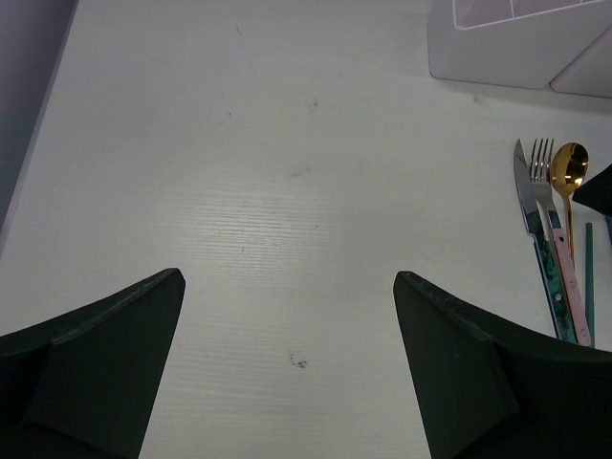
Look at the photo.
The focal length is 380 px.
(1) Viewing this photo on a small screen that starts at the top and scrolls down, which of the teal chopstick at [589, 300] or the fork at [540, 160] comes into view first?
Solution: The fork
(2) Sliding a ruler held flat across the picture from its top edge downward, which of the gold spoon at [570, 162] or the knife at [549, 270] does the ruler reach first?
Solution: The gold spoon
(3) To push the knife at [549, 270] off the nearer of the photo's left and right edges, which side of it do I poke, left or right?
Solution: Left
